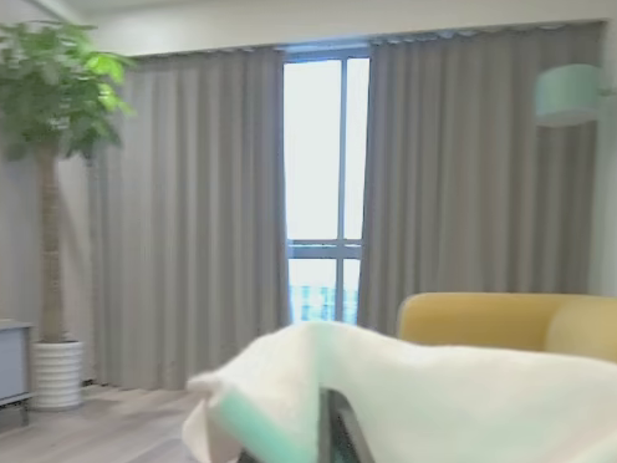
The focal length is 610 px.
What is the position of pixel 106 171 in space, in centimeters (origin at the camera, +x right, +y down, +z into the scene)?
(-125.1, -36.2, 392.3)

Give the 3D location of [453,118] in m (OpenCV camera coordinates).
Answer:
(0.778, -0.587, 3.496)

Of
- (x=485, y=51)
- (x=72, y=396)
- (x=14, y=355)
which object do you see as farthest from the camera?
(x=485, y=51)

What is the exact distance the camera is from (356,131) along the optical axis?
3.740m

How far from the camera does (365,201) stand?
357.6 cm

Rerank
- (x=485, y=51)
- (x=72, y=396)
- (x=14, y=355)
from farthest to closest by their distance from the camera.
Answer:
(x=485, y=51)
(x=72, y=396)
(x=14, y=355)

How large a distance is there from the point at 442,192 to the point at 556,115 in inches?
28.64

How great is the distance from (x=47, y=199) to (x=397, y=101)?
1940 mm

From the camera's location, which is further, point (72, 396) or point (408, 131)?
point (408, 131)

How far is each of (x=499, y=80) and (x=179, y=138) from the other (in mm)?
1833

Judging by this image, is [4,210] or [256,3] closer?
[4,210]

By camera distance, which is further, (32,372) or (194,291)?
(194,291)

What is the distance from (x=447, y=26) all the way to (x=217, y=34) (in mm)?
1279

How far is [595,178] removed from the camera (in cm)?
329.1

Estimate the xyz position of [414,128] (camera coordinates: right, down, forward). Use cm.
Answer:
(58.0, -54.3, 354.3)

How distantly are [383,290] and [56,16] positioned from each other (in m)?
2.441

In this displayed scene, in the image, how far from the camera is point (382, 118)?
359.2cm

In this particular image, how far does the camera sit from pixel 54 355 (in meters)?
3.019

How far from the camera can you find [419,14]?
3.523 m

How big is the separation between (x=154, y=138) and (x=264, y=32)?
88.6cm

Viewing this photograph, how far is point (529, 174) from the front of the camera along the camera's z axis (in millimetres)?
3367

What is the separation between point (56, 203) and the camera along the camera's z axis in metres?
3.260

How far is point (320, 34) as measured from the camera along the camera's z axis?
363.4 cm
